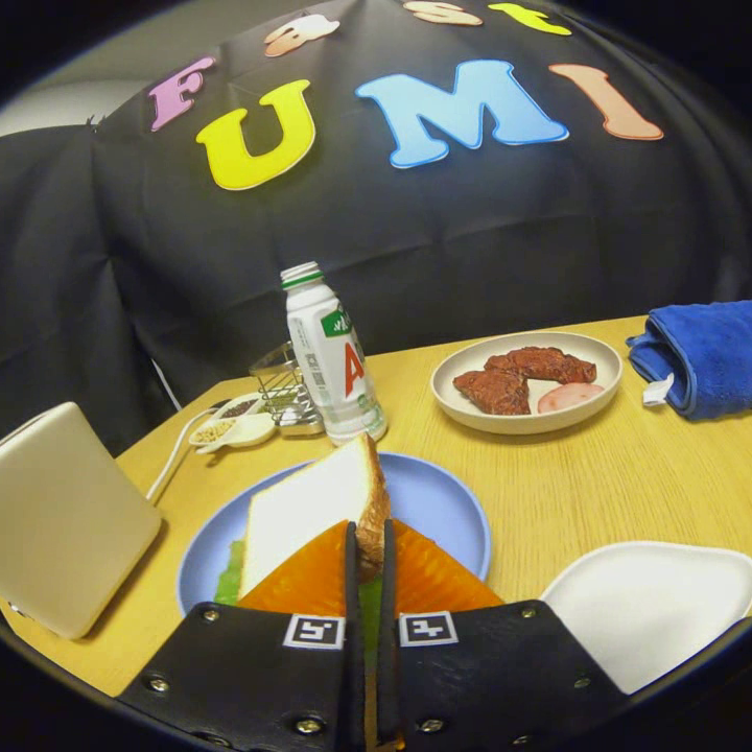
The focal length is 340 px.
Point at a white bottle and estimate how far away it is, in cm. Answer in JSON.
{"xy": [327, 348], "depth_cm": 30.2}
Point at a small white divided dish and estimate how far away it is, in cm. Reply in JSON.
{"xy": [578, 346], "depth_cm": 36.6}
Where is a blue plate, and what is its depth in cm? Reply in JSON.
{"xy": [433, 502], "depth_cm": 22.7}
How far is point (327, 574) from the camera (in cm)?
9.6
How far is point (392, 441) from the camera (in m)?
0.343
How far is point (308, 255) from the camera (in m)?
0.631
